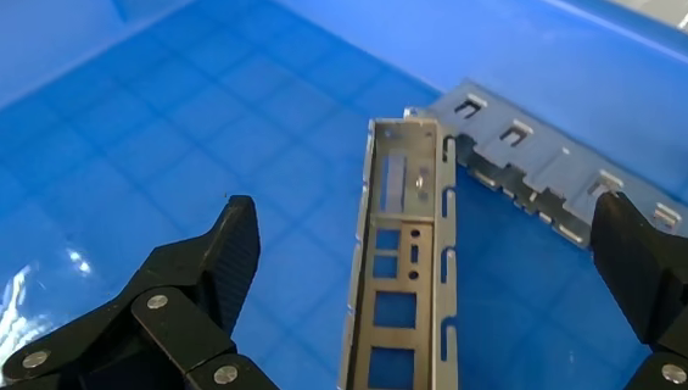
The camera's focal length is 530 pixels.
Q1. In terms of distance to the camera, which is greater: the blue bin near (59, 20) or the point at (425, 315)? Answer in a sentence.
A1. Of the blue bin near (59, 20) and the point at (425, 315), the one with the larger depth is the blue bin near (59, 20).

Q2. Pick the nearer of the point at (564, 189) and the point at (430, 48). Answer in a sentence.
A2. Comparing how far the point at (564, 189) and the point at (430, 48) are from the camera, the nearer is the point at (564, 189).

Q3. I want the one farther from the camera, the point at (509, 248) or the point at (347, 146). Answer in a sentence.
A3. Of the two, the point at (509, 248) and the point at (347, 146), the farther is the point at (347, 146).

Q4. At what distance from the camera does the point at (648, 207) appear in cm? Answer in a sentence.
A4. Relative to the camera, the point at (648, 207) sits at a depth of 19.2 centimeters.

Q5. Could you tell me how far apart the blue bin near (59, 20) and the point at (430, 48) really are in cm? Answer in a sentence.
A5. The distance of the blue bin near (59, 20) from the point at (430, 48) is about 18.4 centimeters.

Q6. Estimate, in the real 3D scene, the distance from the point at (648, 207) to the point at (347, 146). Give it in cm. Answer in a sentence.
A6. The actual distance between the point at (648, 207) and the point at (347, 146) is close to 12.8 centimeters.

